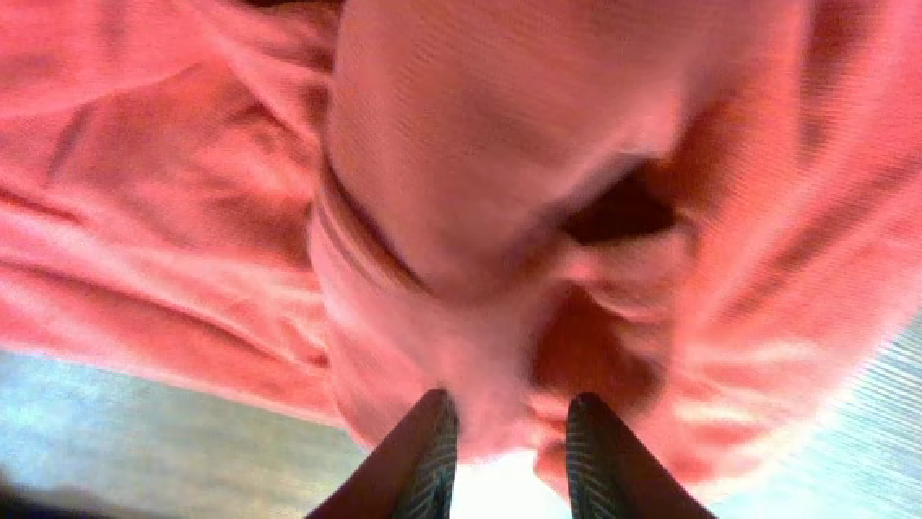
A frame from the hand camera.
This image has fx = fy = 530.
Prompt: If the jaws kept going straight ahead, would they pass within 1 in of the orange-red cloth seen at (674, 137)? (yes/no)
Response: No

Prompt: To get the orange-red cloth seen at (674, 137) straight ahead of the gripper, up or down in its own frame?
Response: Up

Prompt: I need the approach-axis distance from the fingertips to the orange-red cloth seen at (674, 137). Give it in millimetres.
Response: 19 mm

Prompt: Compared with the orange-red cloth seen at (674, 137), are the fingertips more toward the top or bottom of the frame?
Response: Bottom

